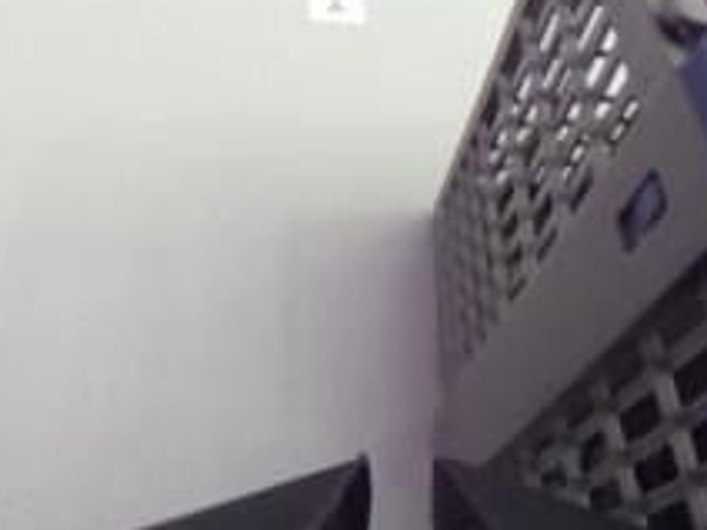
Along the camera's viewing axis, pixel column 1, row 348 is 17 centimeters out.
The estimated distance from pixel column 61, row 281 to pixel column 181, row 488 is 6 centimeters.
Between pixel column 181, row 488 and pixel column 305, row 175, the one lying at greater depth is pixel column 305, row 175.
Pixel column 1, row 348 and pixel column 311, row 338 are 8 centimeters apart.
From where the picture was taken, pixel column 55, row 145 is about 20 centimeters away.
